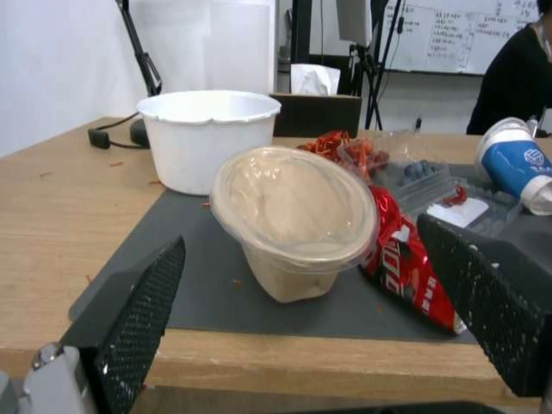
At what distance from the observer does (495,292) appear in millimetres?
77

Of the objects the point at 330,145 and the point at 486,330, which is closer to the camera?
the point at 486,330

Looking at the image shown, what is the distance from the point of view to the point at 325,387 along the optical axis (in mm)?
199

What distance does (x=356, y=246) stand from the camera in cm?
19.7

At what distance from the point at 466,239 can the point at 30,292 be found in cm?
33.7

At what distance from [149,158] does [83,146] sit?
0.166 m

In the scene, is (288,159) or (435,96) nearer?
(288,159)

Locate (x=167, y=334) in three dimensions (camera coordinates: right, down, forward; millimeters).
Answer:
(-84, 74, 219)

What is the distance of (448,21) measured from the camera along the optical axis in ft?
7.580

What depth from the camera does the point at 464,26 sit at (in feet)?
7.628

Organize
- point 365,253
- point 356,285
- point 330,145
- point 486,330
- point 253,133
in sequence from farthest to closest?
point 330,145 > point 253,133 > point 356,285 > point 365,253 > point 486,330

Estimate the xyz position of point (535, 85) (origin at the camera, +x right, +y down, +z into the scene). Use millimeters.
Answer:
(1363, -482, 1456)

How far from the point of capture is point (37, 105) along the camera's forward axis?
0.782 metres

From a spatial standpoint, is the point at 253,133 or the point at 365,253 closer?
the point at 365,253

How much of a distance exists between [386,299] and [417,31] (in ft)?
8.624

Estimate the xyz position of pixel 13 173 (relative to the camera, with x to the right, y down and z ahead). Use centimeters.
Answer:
(-43.8, -4.4, 46.5)

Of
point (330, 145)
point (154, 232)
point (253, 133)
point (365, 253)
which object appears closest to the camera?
point (365, 253)

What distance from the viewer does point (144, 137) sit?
0.597 metres

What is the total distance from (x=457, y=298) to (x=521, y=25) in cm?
321.8

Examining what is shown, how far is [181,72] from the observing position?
761 millimetres

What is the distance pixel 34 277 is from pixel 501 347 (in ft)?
1.176

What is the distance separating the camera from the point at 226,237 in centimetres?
32.9

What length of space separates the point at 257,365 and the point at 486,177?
49.3cm
